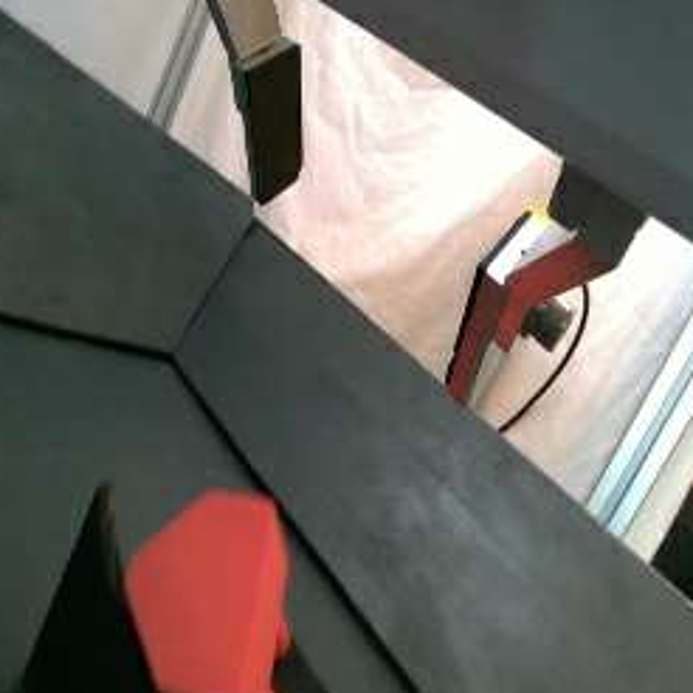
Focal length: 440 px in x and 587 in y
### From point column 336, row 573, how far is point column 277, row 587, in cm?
20.1

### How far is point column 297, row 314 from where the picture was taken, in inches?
21.1

